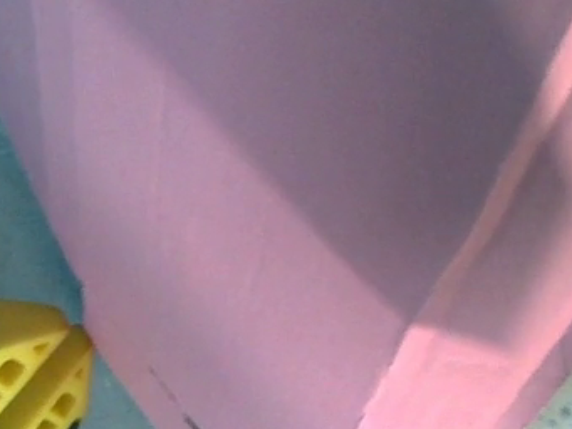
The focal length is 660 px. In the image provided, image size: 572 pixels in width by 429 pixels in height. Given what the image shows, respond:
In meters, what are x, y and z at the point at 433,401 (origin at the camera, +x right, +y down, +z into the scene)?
(0.031, 0.040, 0.135)

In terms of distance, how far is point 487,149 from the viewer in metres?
0.108

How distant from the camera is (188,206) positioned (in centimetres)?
17.6

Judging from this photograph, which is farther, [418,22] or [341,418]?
[341,418]

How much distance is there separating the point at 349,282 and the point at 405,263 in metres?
0.016

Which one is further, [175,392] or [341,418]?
[175,392]

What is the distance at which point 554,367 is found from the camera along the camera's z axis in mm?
109

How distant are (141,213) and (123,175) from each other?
0.013 m

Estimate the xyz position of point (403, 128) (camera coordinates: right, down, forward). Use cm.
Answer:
(2.1, -1.5, 11.9)

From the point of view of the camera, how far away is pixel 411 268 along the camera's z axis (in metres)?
0.126

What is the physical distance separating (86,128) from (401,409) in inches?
5.10

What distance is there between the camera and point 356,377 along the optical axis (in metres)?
0.149

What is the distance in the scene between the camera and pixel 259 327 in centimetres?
17.1

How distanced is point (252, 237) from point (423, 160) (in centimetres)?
5.6

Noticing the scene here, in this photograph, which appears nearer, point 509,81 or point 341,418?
point 509,81

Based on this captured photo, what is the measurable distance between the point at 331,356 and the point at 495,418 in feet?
0.141

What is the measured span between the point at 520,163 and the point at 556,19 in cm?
2.2

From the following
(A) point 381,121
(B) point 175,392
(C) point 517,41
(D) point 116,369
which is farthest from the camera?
(D) point 116,369

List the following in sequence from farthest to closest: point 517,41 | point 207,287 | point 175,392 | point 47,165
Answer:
1. point 47,165
2. point 175,392
3. point 207,287
4. point 517,41

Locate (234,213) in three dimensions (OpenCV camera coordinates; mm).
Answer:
(-12, 0, 163)

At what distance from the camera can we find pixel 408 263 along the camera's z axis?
0.414 ft

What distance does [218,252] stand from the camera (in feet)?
0.569

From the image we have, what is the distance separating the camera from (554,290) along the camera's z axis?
106mm
